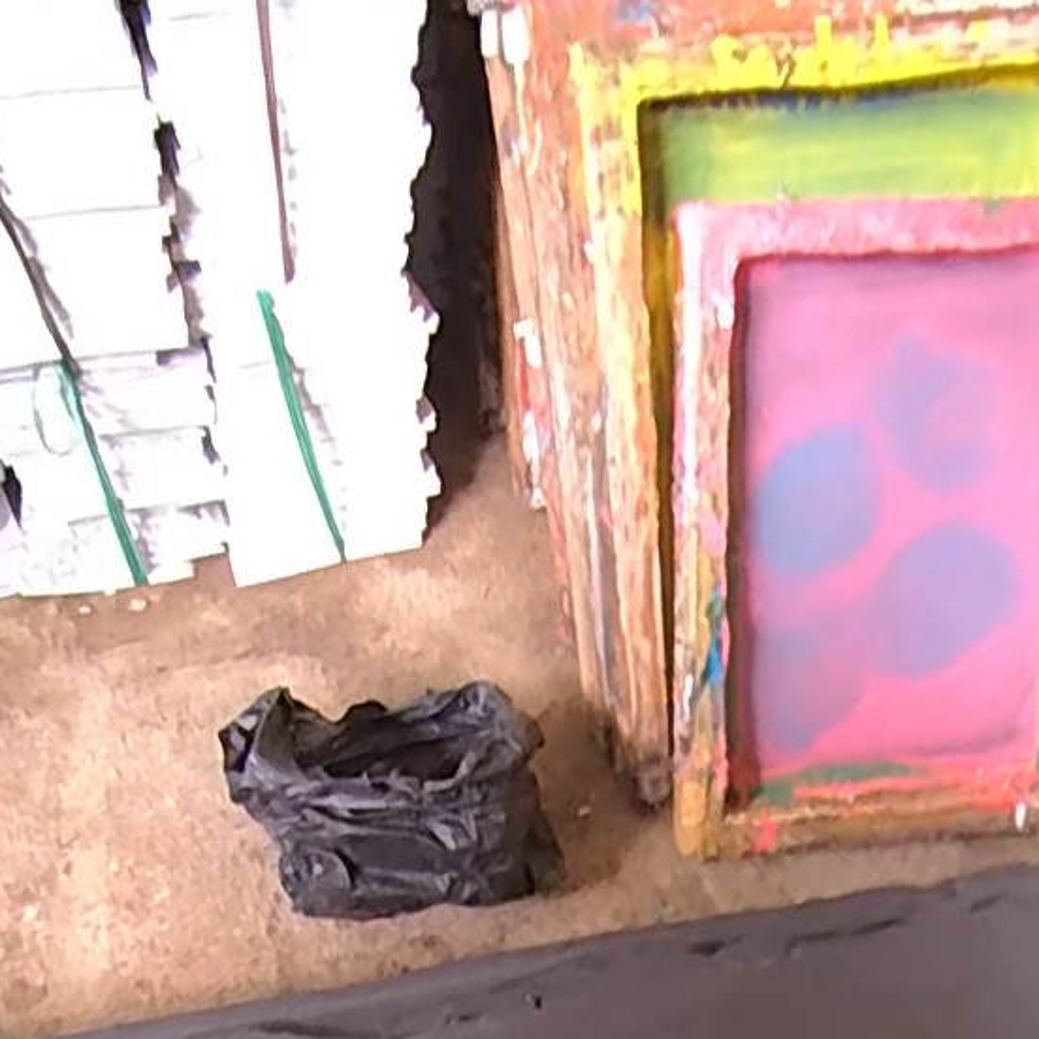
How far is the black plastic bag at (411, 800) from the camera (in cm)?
66.3
